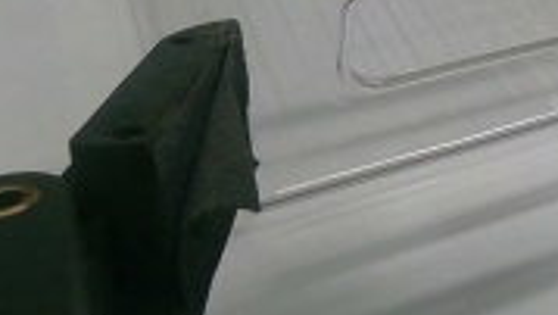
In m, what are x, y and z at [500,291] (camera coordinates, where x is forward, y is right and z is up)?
(0.150, 0.050, -0.031)

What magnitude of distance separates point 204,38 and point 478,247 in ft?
0.287

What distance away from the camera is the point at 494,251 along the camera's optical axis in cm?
15.5

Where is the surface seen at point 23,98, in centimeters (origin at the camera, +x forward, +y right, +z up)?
(18.3, -6.3, 1.5)

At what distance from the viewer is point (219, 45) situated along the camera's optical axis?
103 millimetres

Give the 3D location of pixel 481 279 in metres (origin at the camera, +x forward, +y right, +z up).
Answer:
(0.151, 0.047, -0.028)

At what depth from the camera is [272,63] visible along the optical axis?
124 mm

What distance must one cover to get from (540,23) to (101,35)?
130mm

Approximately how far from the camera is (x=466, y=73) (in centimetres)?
18.6

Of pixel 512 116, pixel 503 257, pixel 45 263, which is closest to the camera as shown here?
pixel 45 263

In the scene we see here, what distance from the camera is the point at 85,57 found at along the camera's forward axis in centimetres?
19.0

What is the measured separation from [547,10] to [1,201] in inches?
6.90

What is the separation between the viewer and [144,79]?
0.088 metres

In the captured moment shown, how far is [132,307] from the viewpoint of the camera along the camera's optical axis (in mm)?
84

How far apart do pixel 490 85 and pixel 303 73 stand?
79mm

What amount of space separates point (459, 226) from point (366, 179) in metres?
0.026

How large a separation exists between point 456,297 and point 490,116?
5.4 centimetres

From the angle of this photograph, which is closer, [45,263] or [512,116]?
[45,263]

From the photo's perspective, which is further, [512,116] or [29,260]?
[512,116]

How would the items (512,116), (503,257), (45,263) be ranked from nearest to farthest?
(45,263)
(503,257)
(512,116)

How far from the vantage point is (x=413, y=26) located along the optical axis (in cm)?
19.7

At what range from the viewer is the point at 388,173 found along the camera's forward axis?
168mm

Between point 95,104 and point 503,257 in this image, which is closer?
point 503,257
